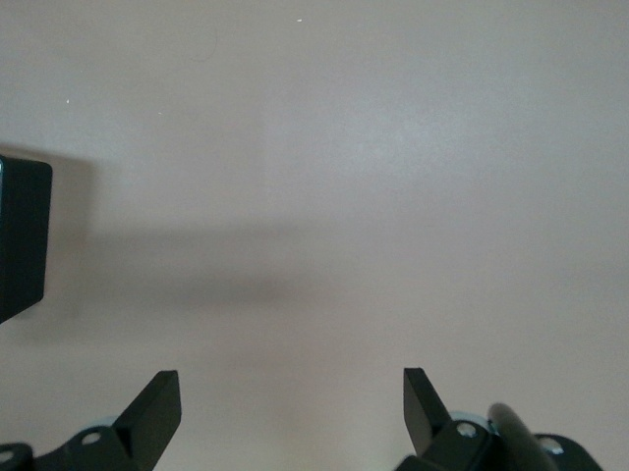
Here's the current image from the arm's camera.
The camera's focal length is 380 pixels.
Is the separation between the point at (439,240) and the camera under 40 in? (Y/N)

Y.

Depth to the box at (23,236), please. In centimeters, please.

52.1 cm.

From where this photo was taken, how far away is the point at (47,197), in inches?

22.3 in.

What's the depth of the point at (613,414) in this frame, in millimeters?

610 mm.

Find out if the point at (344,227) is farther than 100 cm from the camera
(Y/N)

N.

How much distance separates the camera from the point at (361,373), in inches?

24.0 in.

